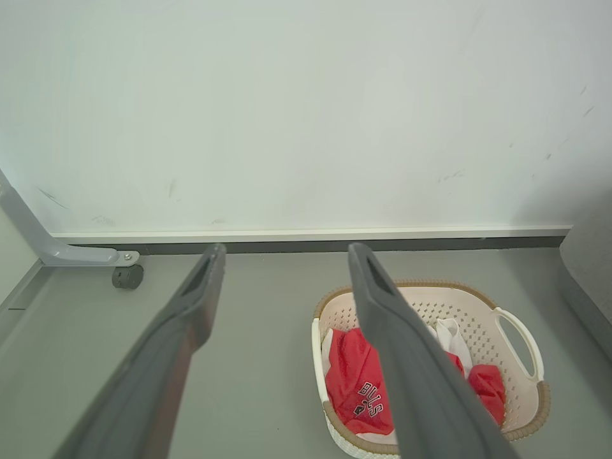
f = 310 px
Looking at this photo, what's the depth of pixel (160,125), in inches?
Roughly 20.7 in.
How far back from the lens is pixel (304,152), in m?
Approximately 0.580 m.
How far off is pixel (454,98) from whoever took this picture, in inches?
Close to 21.3 in.
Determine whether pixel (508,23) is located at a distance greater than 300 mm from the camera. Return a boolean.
True
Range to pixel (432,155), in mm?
Maybe 605 mm.
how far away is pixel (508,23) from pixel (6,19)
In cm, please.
They're about 73.1 cm apart.
